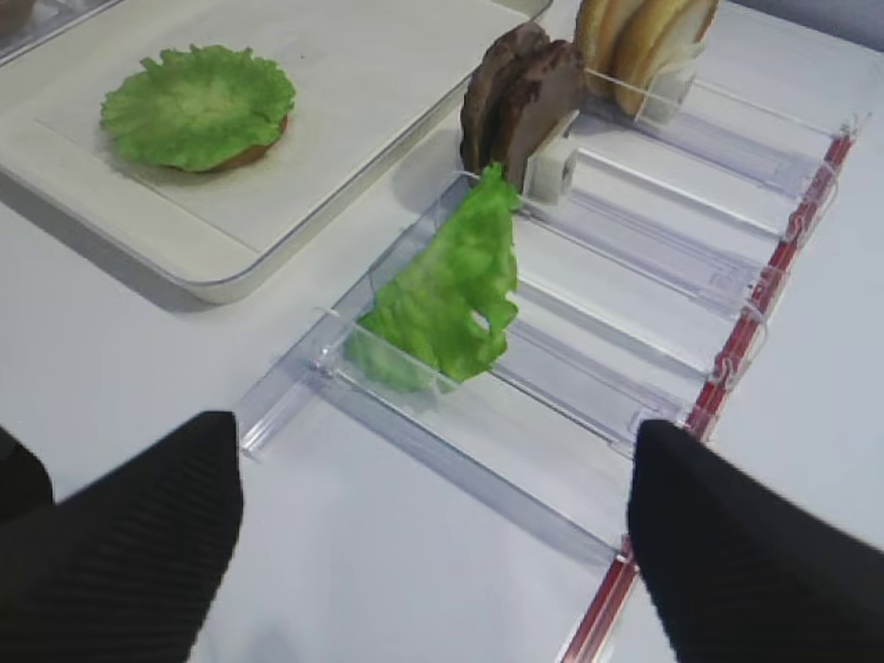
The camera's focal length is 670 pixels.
To point right at the meat patties at <522, 100>, I need to shift 4.0 cm to the right and 4.2 cm up.
The bun halves at <642, 35> lies to the gripper's right.
In the pointing direction, the distance still to close between the jaws and the bun halves at <642, 35> is 31.2 cm.
According to the wrist camera, the bun halves at <642, 35> sits relative to the claw's center line at 7.2 cm up.
